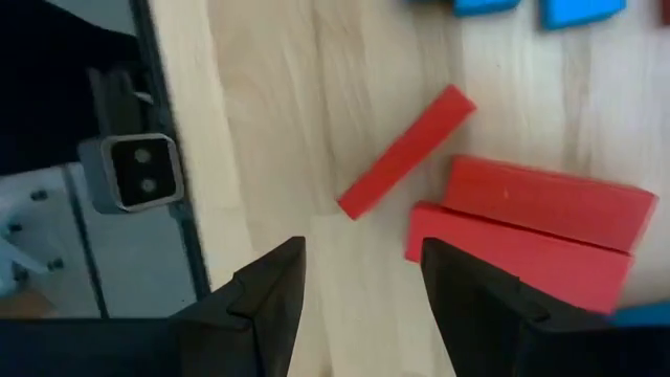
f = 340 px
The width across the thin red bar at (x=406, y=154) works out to 1.4 cm.
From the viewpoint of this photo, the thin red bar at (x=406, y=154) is 15.2 cm away.
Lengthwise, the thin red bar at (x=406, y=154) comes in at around 7.6 cm.
